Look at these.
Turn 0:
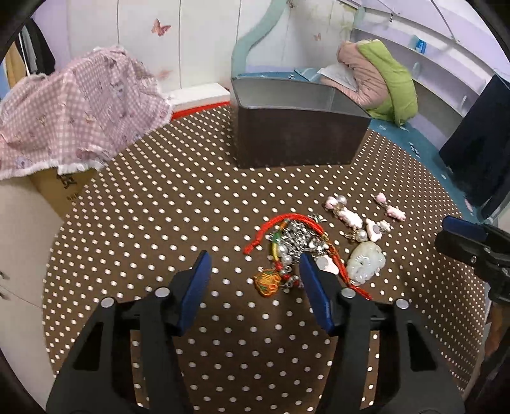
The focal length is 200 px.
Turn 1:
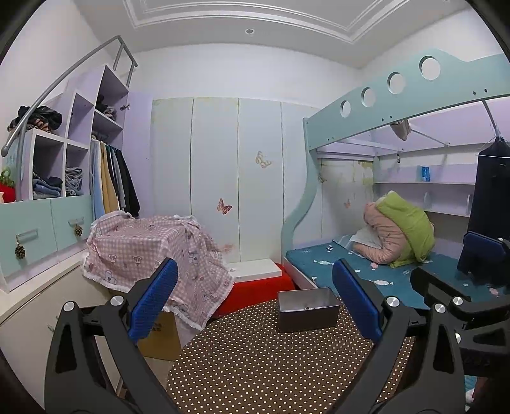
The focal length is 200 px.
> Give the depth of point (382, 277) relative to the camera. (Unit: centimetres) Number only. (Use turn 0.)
13.3
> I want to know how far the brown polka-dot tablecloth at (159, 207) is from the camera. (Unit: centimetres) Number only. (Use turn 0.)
15.9
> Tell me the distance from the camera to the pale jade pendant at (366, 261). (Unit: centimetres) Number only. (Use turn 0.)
13.4
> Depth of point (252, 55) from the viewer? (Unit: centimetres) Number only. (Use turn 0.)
112.3
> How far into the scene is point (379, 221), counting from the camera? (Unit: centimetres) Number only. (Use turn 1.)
131.8
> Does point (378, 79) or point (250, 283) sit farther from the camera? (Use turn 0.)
point (378, 79)
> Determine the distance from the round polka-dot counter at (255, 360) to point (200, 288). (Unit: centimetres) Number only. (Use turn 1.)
97.8
